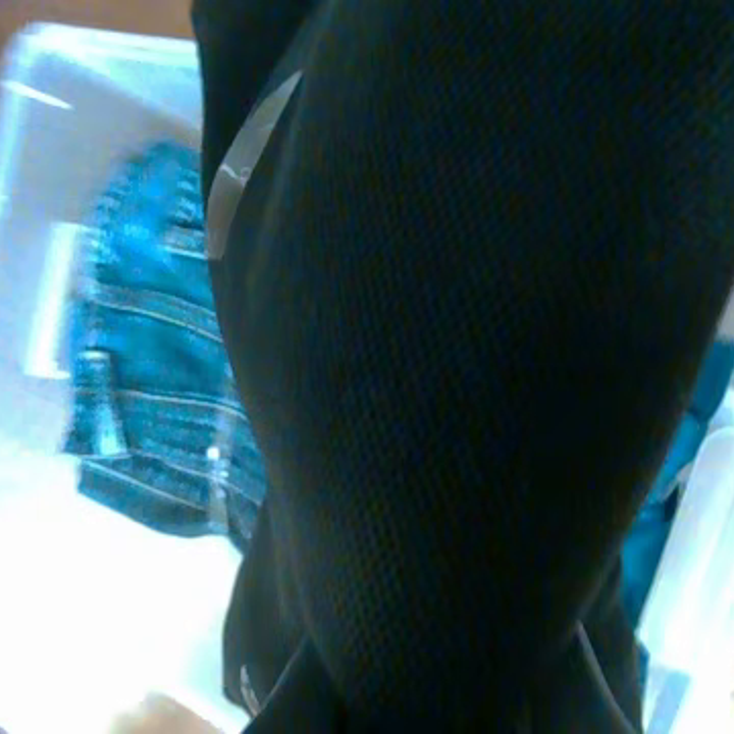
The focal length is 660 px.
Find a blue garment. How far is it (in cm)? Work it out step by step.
Location: (162, 439)
Opposite edges: (107, 189), (180, 534)
Size in pixels = √((180 - 107)² + (534 - 189)²) = 353 px
Real size ≈ 18.9 cm
Distance from the camera = focal length × real size / size in pixels = 660 × 18.9 / 353 = 35.3 cm
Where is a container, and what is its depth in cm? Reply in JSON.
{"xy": [102, 624], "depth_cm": 49.6}
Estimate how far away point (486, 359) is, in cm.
6.9
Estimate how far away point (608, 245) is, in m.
0.07
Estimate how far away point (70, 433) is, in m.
0.36
